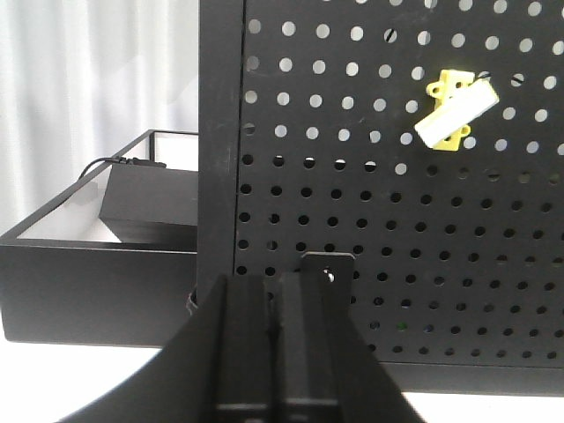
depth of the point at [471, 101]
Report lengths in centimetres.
19.6
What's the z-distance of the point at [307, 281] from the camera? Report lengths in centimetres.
9.9
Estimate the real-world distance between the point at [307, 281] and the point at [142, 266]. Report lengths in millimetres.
195
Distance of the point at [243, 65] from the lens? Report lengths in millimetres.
205
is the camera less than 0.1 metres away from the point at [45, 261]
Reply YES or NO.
NO
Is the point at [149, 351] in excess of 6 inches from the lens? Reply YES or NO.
YES
